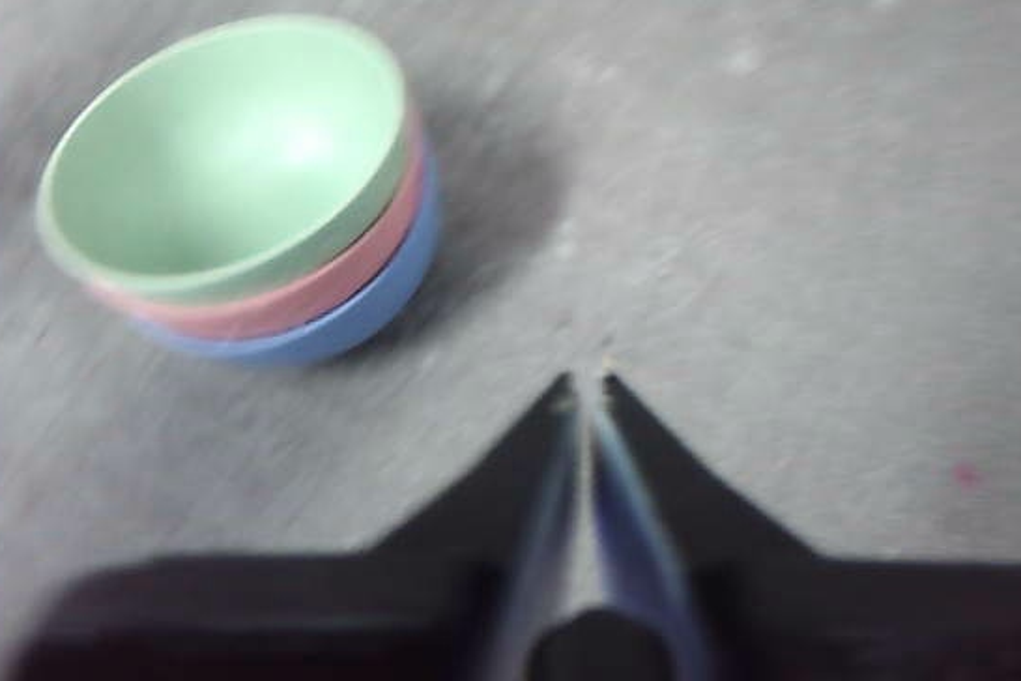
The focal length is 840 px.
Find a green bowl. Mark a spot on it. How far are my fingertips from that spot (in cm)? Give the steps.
Where the fingertips would meet: at (586, 392), depth: about 13.4 cm
Green bowl: at (238, 158), depth: about 41.9 cm
Forward = object depth - fingertip depth = 41.9 - 13.4 = 28.5 cm
Right of the fingertips: about -17.3 cm
Down from the fingertips: about -6.1 cm
Distance = sqrt(forward^2 + right^2 + down^2) = sqrt(28.5^2 + (-17.3)^2 + (-6.1)^2) = 33.9 cm
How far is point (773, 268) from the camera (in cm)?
40.3
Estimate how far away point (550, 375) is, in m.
0.392
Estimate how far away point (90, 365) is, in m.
0.433
